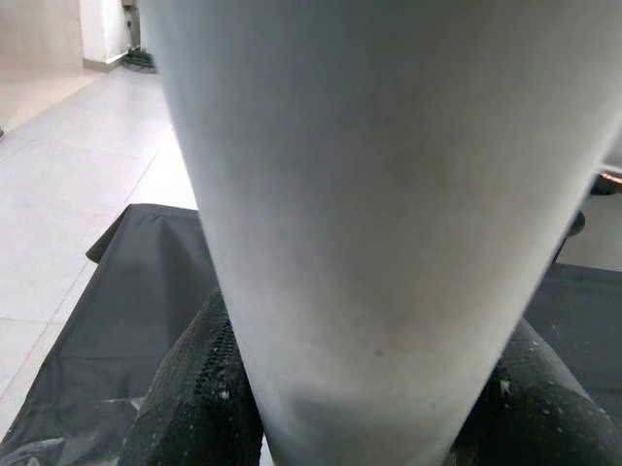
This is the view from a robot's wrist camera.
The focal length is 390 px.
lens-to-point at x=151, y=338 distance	286 millimetres.
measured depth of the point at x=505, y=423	59 millimetres.
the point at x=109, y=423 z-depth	231 millimetres.
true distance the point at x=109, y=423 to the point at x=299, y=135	256 millimetres.
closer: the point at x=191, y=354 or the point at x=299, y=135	The point at x=299, y=135.
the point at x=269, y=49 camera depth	37 millimetres.
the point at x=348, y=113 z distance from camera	38 millimetres.
